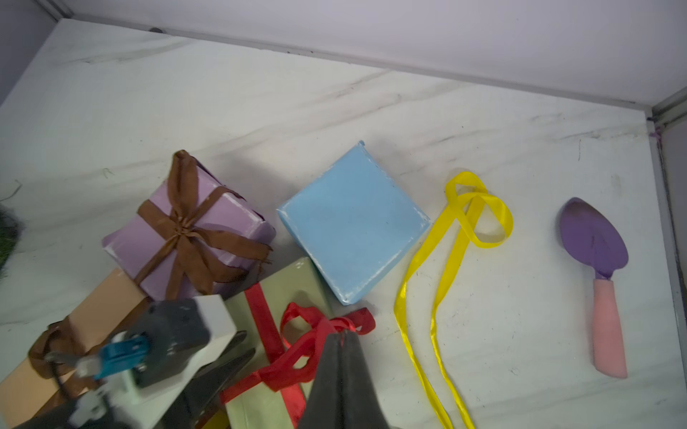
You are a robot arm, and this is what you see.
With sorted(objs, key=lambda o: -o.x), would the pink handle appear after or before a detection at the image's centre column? Before.
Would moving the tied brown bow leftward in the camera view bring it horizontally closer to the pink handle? No.
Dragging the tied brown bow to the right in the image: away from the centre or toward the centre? Toward the centre.
